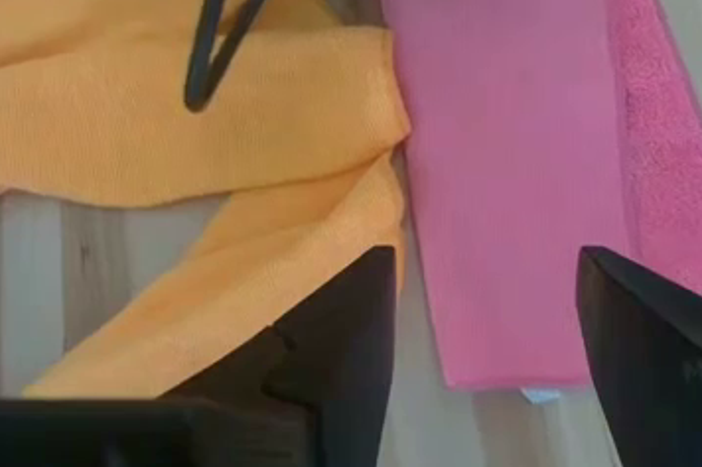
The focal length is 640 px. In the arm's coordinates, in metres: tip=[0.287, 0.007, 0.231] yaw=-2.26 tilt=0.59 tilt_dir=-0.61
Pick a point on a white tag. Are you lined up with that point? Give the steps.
White tag: pixel (539, 395)
Going straight down, the gripper lands at: (467, 294)
Error right in the picture ≈ 0.038 m
Error up in the picture ≈ -0.052 m
Picture right, in the arm's axes = (cos(yaw), sin(yaw)) = (cos(-2.26), sin(-2.26)) = (-0.636, -0.772)
Picture up, in the arm's axes = (-sin(yaw), cos(yaw)) = (0.772, -0.636)
Move = error right × picture right + error up × picture up = 0.038 × (-0.636, -0.772) + (-0.052) × (0.772, -0.636) = (-0.064, 0.004) m
New position = tip + move = (0.287, 0.007) + (-0.064, 0.004) = (0.223, 0.011) m
Length of the move = √((-0.064)² + 0.004²) = 0.064 m
Lined up (within 0.02 m)? 0.064 ≥ 0.02, so no
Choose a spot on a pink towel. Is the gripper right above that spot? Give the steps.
Pink towel: pixel (562, 156)
Going straight down, the gripper lands at: (467, 294)
Error right in the picture ≈ 0.054 m
Error up in the picture ≈ 0.076 m
Picture right, in the arm's axes = (cos(yaw), sin(yaw)) = (cos(-2.26), sin(-2.26)) = (-0.636, -0.772)
Picture up, in the arm's axes = (-sin(yaw), cos(yaw)) = (0.772, -0.636)
Move = error right × picture right + error up × picture up = 0.054 × (-0.636, -0.772) + 0.076 × (0.772, -0.636) = (0.024, -0.090) m
New position = tip + move = (0.287, 0.007) + (0.024, -0.090) = (0.311, -0.083) m
Length of the move = √(0.024² + (-0.090)²) = 0.093 m
Lined up (within 0.02 m)? 0.093 ≥ 0.02, so no
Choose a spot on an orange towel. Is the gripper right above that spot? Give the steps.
Orange towel: pixel (10, 54)
Going straight down, the gripper lands at: (467, 294)
Error right in the picture ≈ -0.271 m
Error up in the picture ≈ 0.139 m
Picture right, in the arm's axes = (cos(yaw), sin(yaw)) = (cos(-2.26), sin(-2.26)) = (-0.636, -0.772)
Picture up, in the arm's axes = (-sin(yaw), cos(yaw)) = (0.772, -0.636)
Move = error right × picture right + error up × picture up = -0.271 × (-0.636, -0.772) + 0.139 × (0.772, -0.636) = (0.280, 0.121) m
New position = tip + move = (0.287, 0.007) + (0.280, 0.121) = (0.567, 0.128) m
Length of the move = √(0.280² + 0.121²) = 0.305 m
Lined up (within 0.02 m)? 0.305 ≥ 0.02, so no
